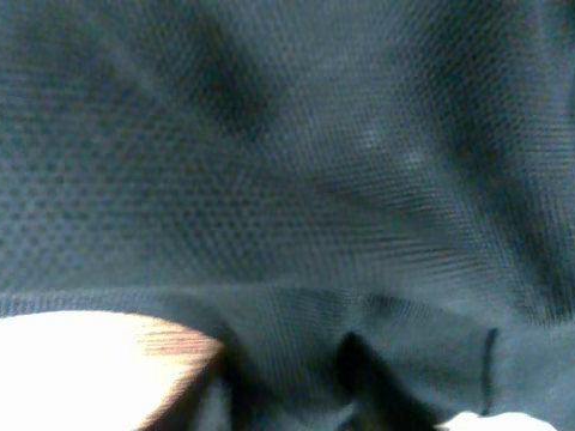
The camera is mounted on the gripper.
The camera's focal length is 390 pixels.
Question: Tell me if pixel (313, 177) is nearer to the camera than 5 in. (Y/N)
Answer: Y

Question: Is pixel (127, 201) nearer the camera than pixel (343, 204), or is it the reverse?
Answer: It's pixel (127, 201).

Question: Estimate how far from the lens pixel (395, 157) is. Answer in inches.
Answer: Its depth is about 3 in.

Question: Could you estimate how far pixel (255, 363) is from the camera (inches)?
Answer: Close to 3 in.

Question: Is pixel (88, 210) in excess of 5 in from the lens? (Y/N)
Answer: N

